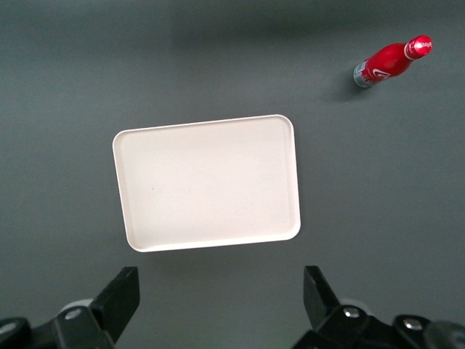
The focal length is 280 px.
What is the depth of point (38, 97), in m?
0.57
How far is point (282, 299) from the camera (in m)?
0.62
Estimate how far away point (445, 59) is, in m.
0.56
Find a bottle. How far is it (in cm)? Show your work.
Position in the image: (388, 63)
Edge pixels: (385, 47), (400, 73)
Size in the image = sqrt((400 - 385)^2 + (73 - 47)^2) = 30 px
True size: about 4.7 cm
Depth = focal length * true size / size in the image = 280 * 4.7 / 30 = 43.9 cm
